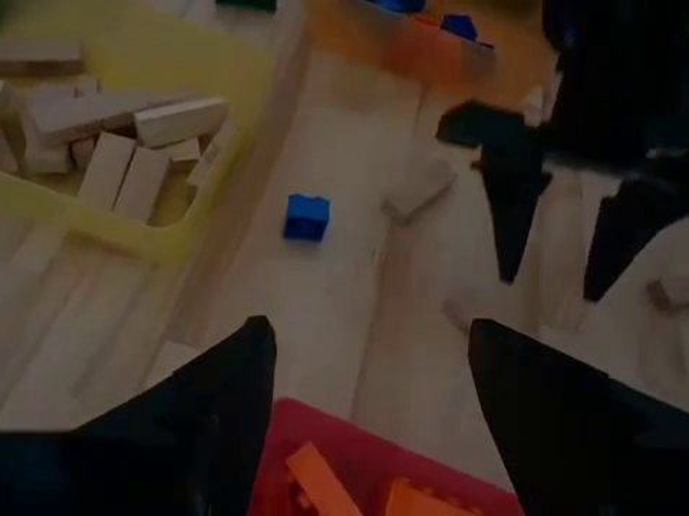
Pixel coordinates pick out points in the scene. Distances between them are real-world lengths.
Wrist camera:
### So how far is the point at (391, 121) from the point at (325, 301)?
8.3 inches

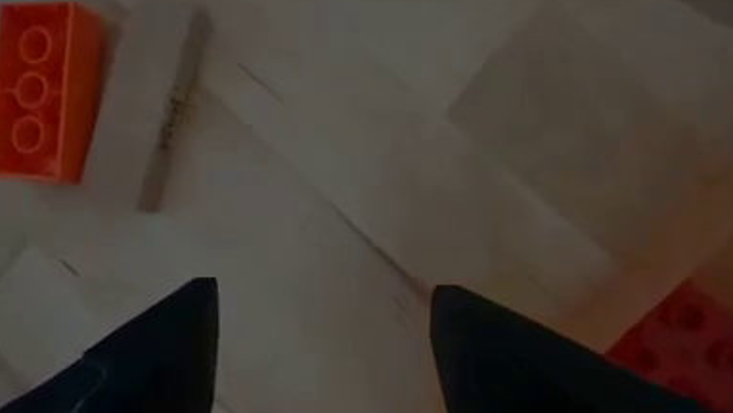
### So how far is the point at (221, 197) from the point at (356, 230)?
2.0 inches

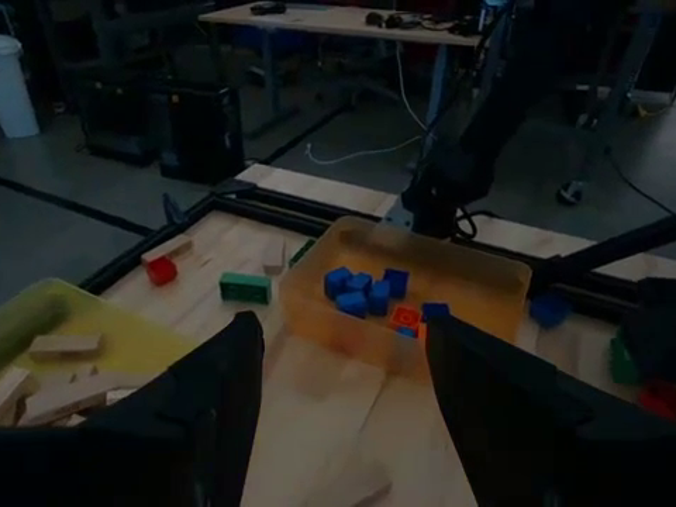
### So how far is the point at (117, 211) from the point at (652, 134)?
145.2 inches

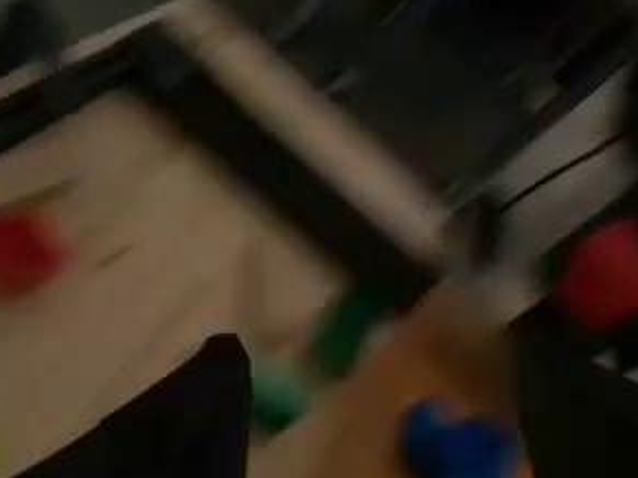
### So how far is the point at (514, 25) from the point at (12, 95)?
112.4 inches

